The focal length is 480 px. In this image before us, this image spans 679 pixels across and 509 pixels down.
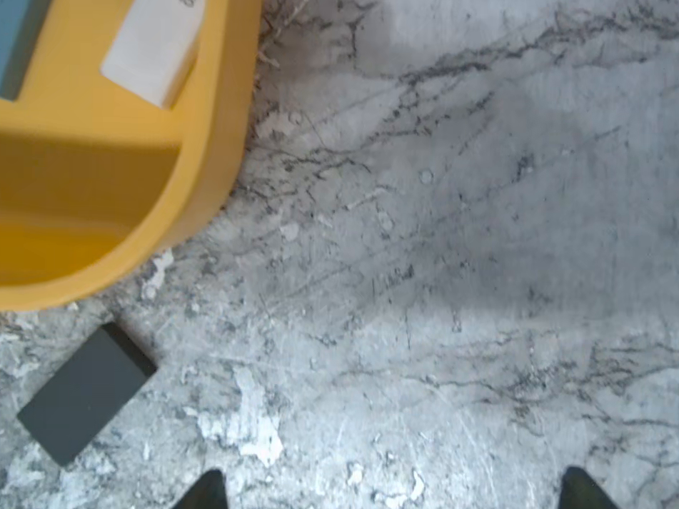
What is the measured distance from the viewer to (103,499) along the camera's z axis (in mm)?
200

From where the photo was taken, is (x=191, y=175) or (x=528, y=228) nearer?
(x=191, y=175)

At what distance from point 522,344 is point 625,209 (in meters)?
0.062

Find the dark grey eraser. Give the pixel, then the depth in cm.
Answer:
(85, 403), 19.0 cm

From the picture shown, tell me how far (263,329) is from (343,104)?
8.5cm

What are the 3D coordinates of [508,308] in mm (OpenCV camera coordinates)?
(65, 19, 177)

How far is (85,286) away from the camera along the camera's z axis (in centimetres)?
12.5

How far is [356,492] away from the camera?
187mm

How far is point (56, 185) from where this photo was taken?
0.193m

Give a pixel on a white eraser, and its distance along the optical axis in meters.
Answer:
(156, 32), 0.176 meters

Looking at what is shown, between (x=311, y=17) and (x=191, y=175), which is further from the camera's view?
(x=311, y=17)

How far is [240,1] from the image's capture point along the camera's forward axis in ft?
0.424

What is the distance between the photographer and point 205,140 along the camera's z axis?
12.0 centimetres

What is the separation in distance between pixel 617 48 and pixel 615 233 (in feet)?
0.215

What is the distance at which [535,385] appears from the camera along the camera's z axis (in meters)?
0.176

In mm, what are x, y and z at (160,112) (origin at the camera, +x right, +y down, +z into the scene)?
(-65, -50, 186)

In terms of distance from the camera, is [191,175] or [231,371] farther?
[231,371]

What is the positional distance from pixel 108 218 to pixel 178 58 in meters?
0.061

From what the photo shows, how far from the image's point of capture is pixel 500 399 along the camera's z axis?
17.8 centimetres
